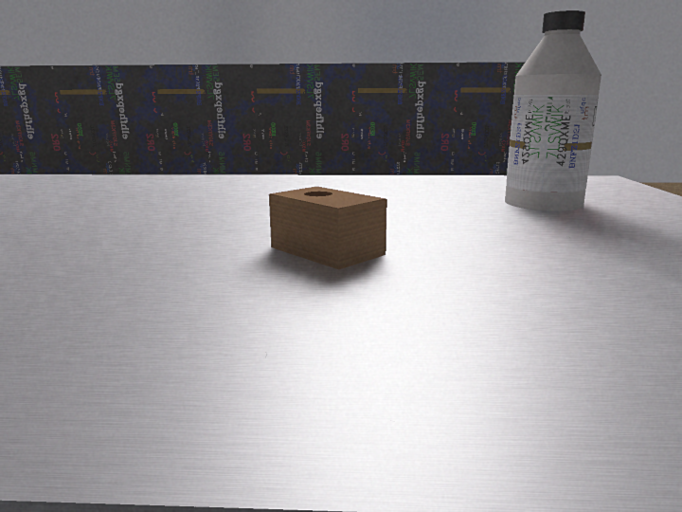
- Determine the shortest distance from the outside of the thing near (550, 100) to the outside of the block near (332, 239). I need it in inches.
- about 7 inches
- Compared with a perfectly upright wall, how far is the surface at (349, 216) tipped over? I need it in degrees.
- about 0 degrees
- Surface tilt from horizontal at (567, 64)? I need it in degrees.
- about 57 degrees
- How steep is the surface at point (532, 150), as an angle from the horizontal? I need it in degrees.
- about 90 degrees
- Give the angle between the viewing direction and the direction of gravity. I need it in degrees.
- about 73 degrees
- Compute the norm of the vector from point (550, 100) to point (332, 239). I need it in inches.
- about 9 inches
